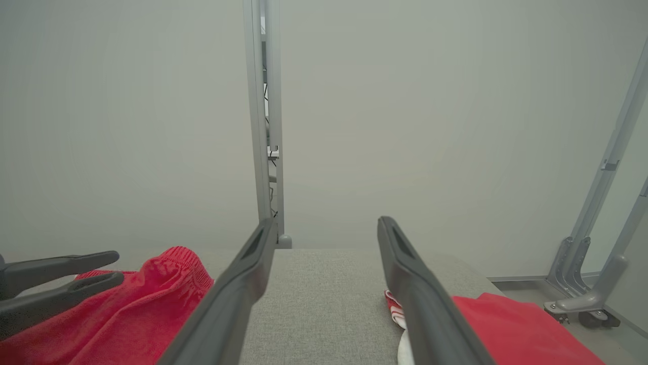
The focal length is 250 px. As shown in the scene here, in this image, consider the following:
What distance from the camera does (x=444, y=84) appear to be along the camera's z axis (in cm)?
63.4

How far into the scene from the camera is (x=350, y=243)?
76.0 centimetres

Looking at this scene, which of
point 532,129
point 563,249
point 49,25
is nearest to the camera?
point 49,25

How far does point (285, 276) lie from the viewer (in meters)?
0.35

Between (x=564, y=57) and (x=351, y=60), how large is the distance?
0.57m

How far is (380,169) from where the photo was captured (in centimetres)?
69.4

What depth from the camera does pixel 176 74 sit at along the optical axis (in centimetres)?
57.8

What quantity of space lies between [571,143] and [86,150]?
1.30m

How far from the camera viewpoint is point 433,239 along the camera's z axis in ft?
2.53

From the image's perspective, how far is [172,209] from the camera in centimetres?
66.4

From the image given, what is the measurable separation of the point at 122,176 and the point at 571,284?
55.53 inches

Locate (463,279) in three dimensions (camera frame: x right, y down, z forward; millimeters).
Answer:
(212, 147, 374)

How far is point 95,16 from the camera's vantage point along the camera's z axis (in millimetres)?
522

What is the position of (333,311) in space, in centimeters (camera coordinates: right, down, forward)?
(1.2, 15.0, 29.0)

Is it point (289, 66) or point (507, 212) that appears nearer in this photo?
point (289, 66)

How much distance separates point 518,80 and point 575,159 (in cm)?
31.6

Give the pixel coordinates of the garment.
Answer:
(126, 315)

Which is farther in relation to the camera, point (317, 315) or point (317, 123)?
point (317, 123)
